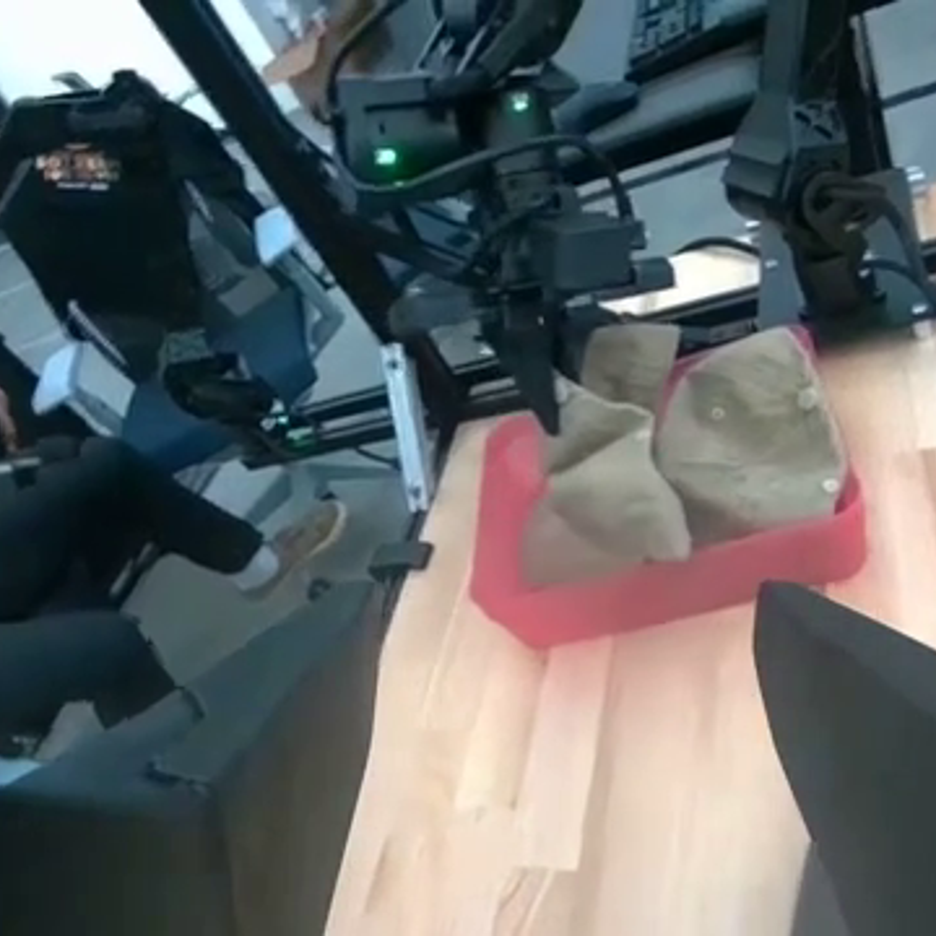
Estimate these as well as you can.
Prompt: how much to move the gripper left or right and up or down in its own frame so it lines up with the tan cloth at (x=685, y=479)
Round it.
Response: It's 0.11 meters right and 0.13 meters down.

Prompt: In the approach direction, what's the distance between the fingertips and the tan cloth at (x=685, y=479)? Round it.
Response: Close to 0.40 meters.

